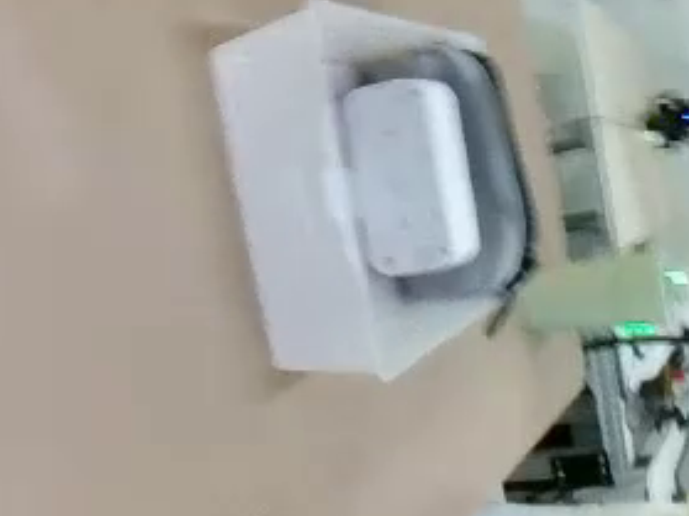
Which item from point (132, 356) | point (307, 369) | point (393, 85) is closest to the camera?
point (132, 356)

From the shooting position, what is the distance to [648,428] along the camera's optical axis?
219.8 cm

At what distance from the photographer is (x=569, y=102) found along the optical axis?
201.1cm

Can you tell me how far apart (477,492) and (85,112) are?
1.706 feet

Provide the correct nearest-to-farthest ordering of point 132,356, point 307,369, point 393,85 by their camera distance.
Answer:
point 132,356 → point 307,369 → point 393,85

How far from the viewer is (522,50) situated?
1.090 metres

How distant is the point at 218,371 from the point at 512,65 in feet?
2.284

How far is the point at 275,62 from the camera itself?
1.585ft

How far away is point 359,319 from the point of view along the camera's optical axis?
0.484 metres

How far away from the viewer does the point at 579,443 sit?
85.79 inches

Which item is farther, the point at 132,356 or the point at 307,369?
the point at 307,369

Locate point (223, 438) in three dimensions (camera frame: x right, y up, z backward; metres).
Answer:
(-0.067, -0.097, -0.479)

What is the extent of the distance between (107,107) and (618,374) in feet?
5.893

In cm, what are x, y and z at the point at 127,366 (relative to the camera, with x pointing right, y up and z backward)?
(-10.5, -5.2, -42.1)

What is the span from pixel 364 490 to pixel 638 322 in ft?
1.447

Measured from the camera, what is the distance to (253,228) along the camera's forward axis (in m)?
0.514

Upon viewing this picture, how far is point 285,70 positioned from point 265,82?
0.052 feet

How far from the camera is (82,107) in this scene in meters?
0.416

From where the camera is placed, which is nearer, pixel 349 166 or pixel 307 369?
pixel 307 369

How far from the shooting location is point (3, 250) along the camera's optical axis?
364 millimetres

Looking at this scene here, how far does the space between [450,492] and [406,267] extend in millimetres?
209

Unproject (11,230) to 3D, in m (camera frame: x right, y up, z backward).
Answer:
(-0.144, 0.012, -0.368)
